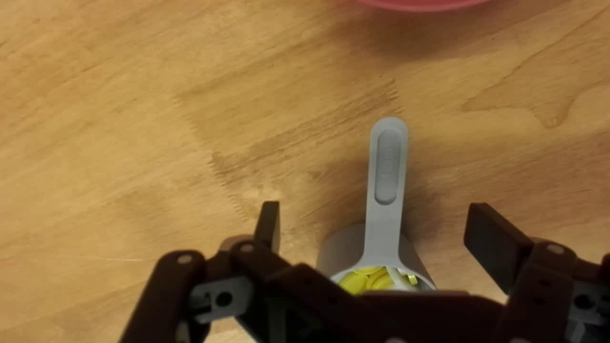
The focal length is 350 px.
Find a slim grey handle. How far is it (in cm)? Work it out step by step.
Location: (388, 134)
Edge pixels: (368, 187), (404, 189)
Apparent size = √((404 − 368)² + (189 − 187)²) = 36 px
True size ≈ 1.8 cm
Distance = focal length × true size / apparent size = 350 × 1.8 / 36 = 17.5 cm
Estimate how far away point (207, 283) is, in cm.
10.7
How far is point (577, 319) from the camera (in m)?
0.115
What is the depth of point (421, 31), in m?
0.200
